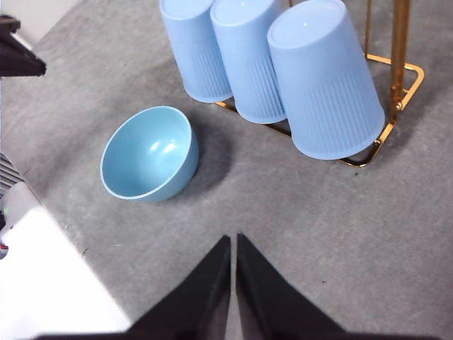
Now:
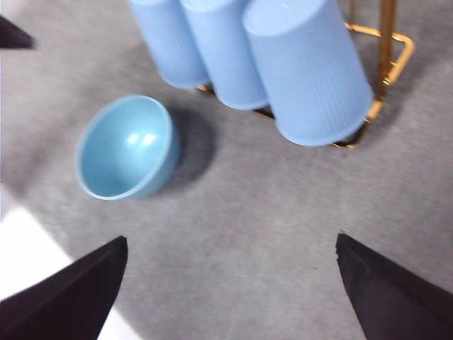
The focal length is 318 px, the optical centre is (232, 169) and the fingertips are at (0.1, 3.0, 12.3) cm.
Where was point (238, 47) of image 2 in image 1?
[261, 62]
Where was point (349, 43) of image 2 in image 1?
[362, 61]
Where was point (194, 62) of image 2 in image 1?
[218, 76]
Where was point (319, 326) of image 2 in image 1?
out of view
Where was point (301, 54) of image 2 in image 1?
[318, 68]
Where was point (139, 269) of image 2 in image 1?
[149, 272]
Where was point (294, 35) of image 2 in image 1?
[313, 49]
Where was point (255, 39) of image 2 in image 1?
[276, 52]
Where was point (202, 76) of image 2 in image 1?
[224, 91]
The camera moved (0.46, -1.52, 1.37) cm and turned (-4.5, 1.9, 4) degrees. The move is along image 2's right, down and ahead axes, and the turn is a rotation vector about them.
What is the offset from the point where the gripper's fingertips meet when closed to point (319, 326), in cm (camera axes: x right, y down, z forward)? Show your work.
Same point in image 1: out of view, so can't triangulate
Depth by eye ≈ 26.1 cm
Right of the camera = (x - centre x) × depth / focal length = (319 - 232) × 26.1 / 318 = 7.1 cm
Down from the camera = (y - centre y) × depth / focal length = (326 - 169) × 26.1 / 318 = 12.9 cm
From the fingertips = (right, down, depth) - fingertips = (7.1, 12.9, 26.1) - (0.1, 3.0, 12.3) = (7.0, 9.9, 13.8) cm
Would the fingertips close on that exact spot? no
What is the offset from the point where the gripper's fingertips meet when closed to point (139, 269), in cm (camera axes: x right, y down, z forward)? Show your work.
Same point in image 1: (149, 272)
Lens distortion: small
Without the rotation = (149, 272) rotated by (4.5, -1.9, -4) degrees = (146, 252)
Shift in y = 252 - 269 = -17 px
Pixels from centre = 252 - 169 = 83 px
Depth = (focal length × move down - pixels from centre × move ahead) / shift = (318 × (-1.52) - 83 × 1.37) / (-17) = (-483.36 - 113.71) / (-17) = -597.07 / (-17) = 35.1 cm
Right of the camera = (x - centre x) × depth / focal length = (139 - 232) × 35.1 / 318 = -10.3 cm
Down from the camera = (y - centre y) × depth / focal length = (269 - 169) × 35.1 / 318 = 11.0 cm
From the fingertips = (right, down, depth) - fingertips = (-10.3, 11.0, 35.1) - (0.1, 3.0, 12.3) = (-10.4, 8.0, 22.8) cm
Would the fingertips close on that exact spot? no
